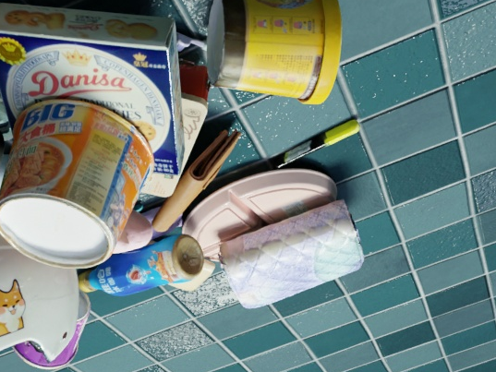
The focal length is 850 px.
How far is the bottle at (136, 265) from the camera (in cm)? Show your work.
Opposite edges: (79, 280), (203, 254)
True size across the view ≈ 17.6 cm
Size in the image = √((203 - 79)² + (280 - 254)²) = 127 px
Depth = focal length × true size / size in the image = 850 × 17.6 / 127 = 117.8 cm
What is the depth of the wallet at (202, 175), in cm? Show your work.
Opposite edges: (239, 131), (153, 228)
True size across the view ≈ 16.0 cm
Size in the image = √((239 - 153)² + (228 - 131)²) = 130 px
Depth = focal length × true size / size in the image = 850 × 16.0 / 130 = 104.6 cm
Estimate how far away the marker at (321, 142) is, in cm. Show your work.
Opposite edges: (275, 165), (360, 125)
True size across the view ≈ 12.1 cm
Size in the image = √((360 - 275)² + (165 - 125)²) = 94 px
Depth = focal length × true size / size in the image = 850 × 12.1 / 94 = 109.4 cm
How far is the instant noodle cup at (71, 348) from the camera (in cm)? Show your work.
Opposite edges: (17, 355), (88, 298)
True size across the view ≈ 13.4 cm
Size in the image = √((88 - 17)² + (355 - 298)²) = 91 px
Depth = focal length × true size / size in the image = 850 × 13.4 / 91 = 125.2 cm
